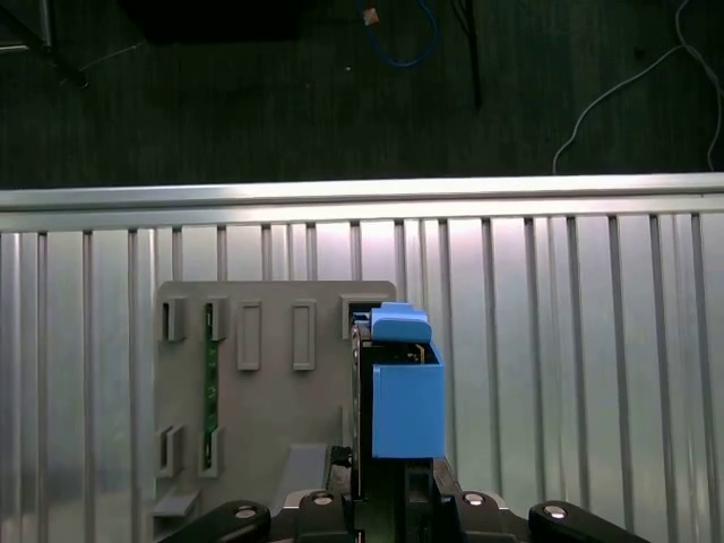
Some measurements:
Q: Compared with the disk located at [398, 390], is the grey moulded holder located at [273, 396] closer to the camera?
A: No.
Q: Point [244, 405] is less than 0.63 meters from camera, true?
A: Yes.
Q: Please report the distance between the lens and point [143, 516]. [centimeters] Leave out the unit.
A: 38.4
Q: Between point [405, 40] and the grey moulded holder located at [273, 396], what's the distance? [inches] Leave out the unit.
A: 46.6
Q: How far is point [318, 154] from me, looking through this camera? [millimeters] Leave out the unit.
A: 1233
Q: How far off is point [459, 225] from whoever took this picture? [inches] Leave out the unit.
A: 16.0
